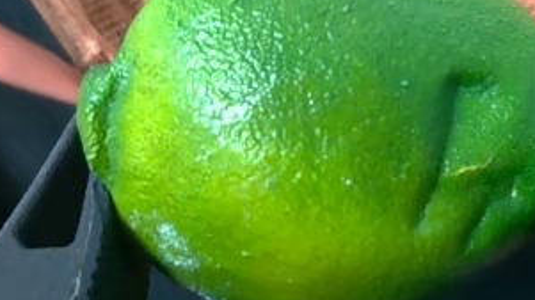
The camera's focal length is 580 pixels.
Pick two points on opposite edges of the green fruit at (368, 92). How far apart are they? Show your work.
Physical size ≈ 6.2 cm
Edges: (140, 240), (511, 0)
Size in the image = √((511 − 140)² + (240 − 0)²) = 442 px
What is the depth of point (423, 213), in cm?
6.9
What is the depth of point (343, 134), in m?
0.067
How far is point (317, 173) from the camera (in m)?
0.067
